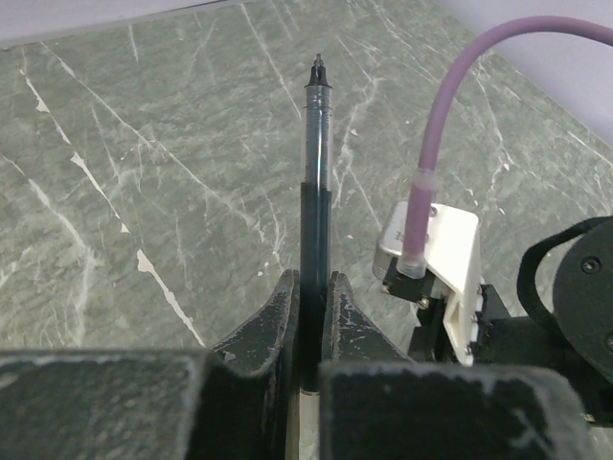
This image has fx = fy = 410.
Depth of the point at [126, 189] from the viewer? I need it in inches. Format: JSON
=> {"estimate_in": 14.7}
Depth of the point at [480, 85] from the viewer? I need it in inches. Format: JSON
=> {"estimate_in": 22.6}
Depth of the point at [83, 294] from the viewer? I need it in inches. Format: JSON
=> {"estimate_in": 12.5}
